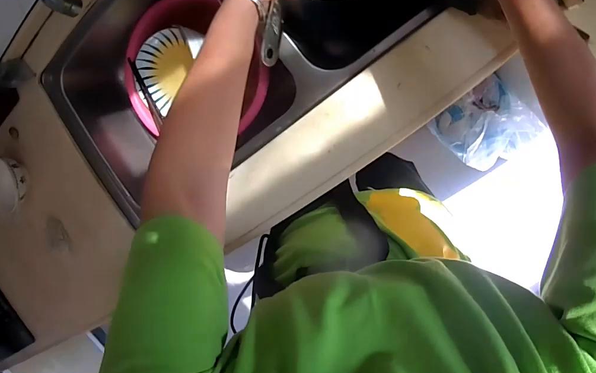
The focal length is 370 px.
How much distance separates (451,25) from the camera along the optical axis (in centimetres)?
40.6

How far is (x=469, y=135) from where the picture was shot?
0.90 metres

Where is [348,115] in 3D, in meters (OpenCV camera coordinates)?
(0.066, -0.091, 0.469)

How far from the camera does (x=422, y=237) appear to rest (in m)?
0.43

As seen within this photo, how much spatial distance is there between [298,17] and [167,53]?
27.0 cm

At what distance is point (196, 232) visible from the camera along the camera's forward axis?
244 millimetres

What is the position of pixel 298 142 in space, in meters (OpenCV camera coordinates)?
(0.001, -0.059, 0.490)

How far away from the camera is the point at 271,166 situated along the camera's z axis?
1.646ft

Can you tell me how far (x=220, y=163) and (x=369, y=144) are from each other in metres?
0.23

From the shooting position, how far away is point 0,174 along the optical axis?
54.1 centimetres

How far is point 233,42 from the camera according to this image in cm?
31.1

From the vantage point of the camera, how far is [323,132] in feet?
1.58

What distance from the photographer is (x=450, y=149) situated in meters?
0.94

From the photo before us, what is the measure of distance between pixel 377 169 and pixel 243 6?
2.358 ft

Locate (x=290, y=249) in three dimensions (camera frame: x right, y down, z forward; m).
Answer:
(-0.009, 0.083, 0.478)
